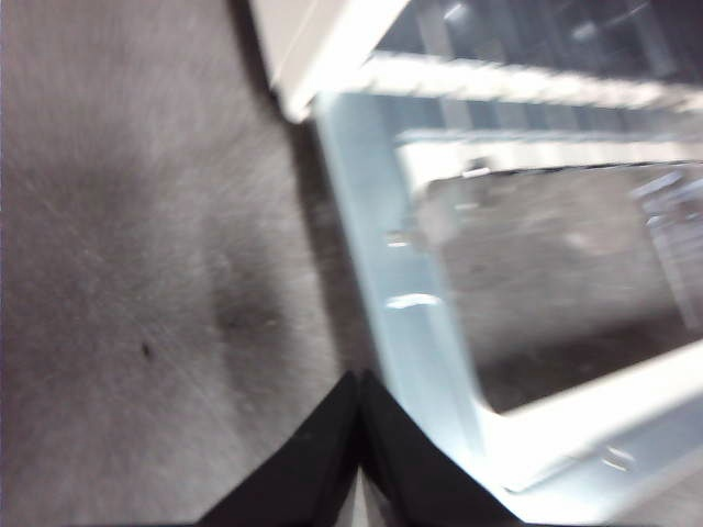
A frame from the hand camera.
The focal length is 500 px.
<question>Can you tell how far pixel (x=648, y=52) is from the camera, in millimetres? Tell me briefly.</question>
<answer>Estimated at 324 mm.</answer>
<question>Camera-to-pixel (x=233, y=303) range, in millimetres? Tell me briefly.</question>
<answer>Around 181 mm.</answer>
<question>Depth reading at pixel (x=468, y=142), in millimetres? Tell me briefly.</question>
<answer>212 mm, roughly.</answer>
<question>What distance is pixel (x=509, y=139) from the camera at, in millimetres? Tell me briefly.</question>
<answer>227 mm.</answer>
